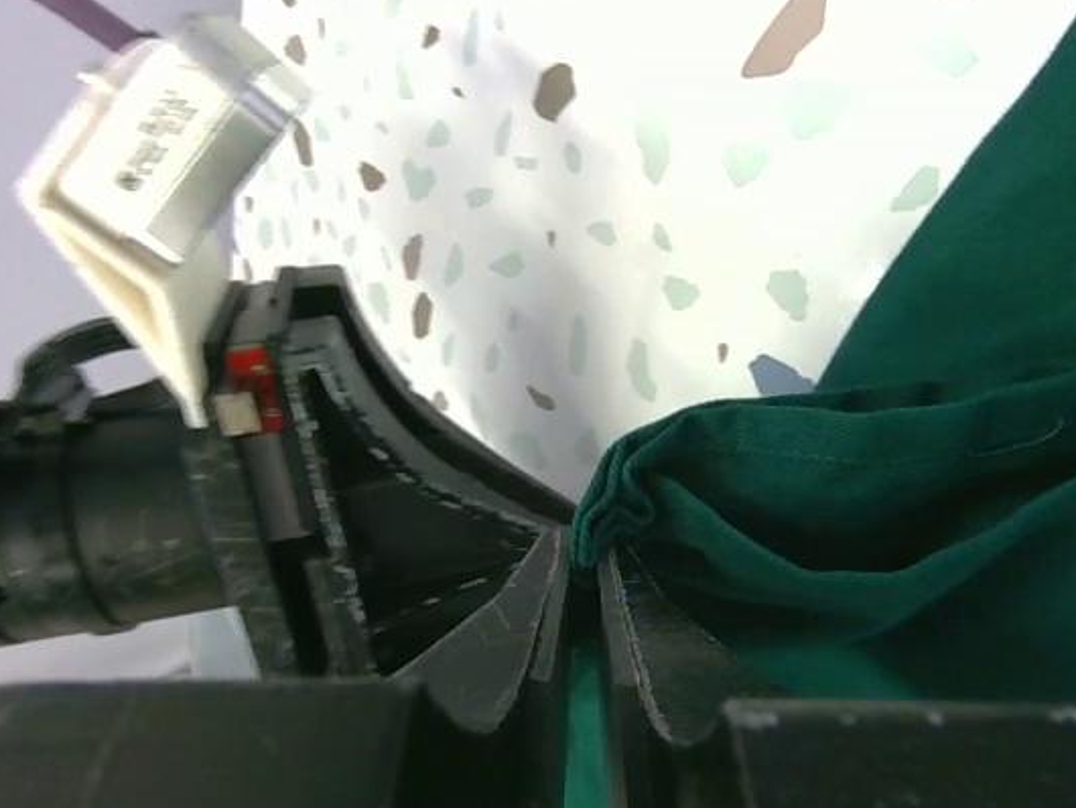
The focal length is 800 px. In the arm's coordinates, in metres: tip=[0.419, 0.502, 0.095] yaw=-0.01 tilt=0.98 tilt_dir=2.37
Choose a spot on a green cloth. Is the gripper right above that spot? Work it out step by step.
Green cloth: at (991, 490)
Spot straight below the gripper: (807, 470)
Offset right in the image ≈ 0.056 m
Offset up in the image ≈ 0.015 m, ignoring height (the point only appears below the landing spot because of the viewpoint)
Image right, in the arm's axes = (cos(yaw), sin(yaw)) = (cos(-0.01), sin(-0.01)) = (1.000, -0.010)
Image up, in the arm's axes = (-sin(yaw), cos(yaw)) = (0.010, 1.000)
Move = offset right × image right + offset up × image up = 0.056 × (1.000, -0.010) + 0.015 × (0.010, 1.000) = (0.056, 0.014) m
Target = tip + move = (0.419, 0.502) + (0.056, 0.014) = (0.475, 0.516) m
Distance to move = √(0.056² + 0.014²) = 0.058 m
Lined up (within 0.02 m)? 0.058 ≥ 0.02, so no
